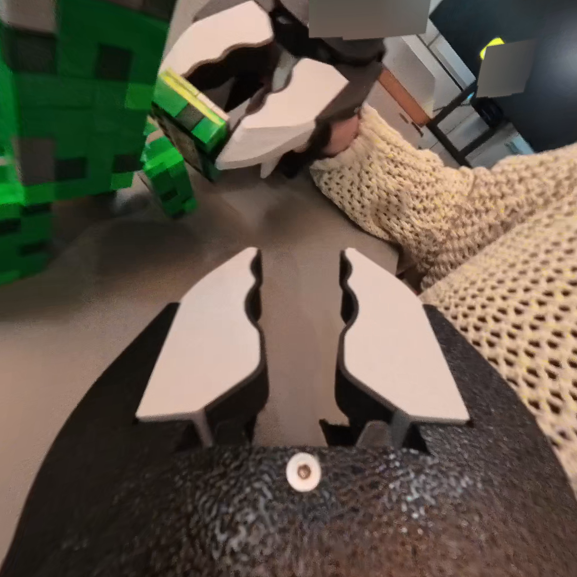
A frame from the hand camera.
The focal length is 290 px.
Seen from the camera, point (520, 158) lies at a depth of 254 mm.
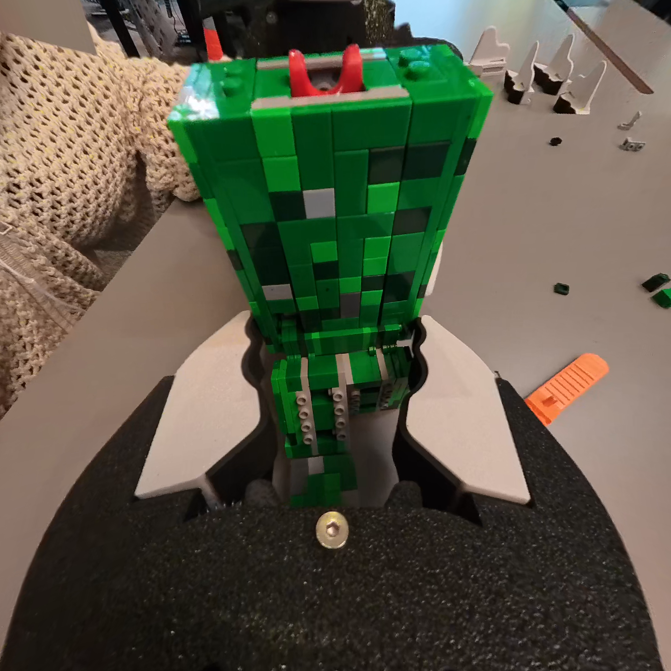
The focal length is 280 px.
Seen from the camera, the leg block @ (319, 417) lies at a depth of 126 mm.
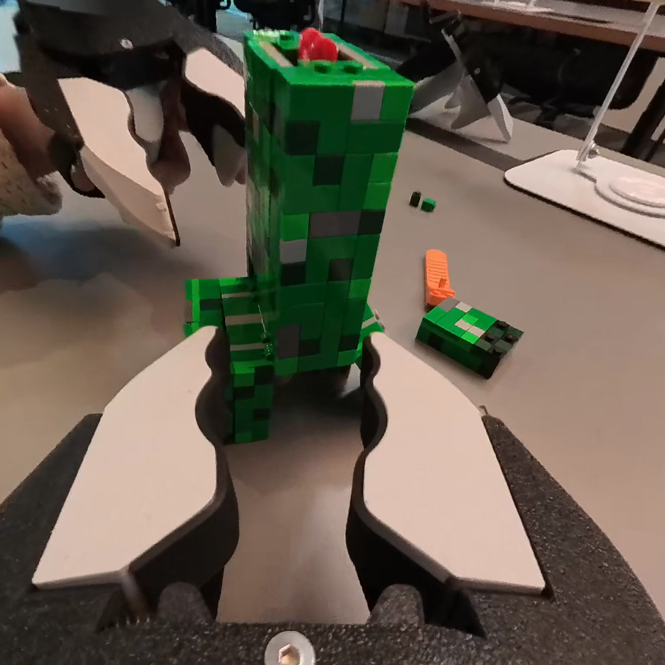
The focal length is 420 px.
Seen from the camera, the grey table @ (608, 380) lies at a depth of 256 mm.
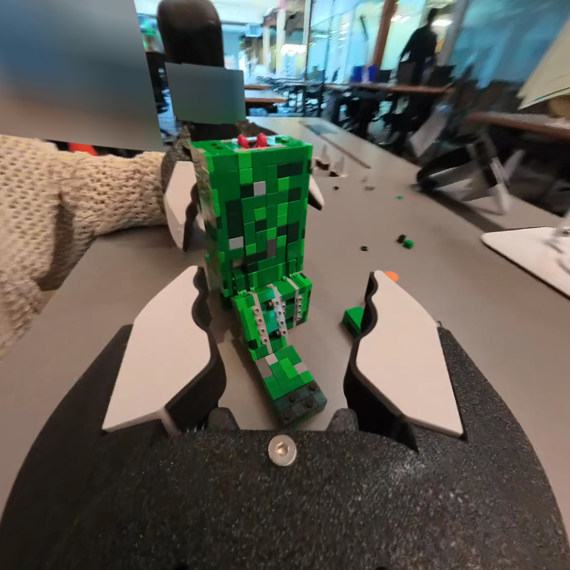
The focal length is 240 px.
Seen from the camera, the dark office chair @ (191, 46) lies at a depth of 180 mm.
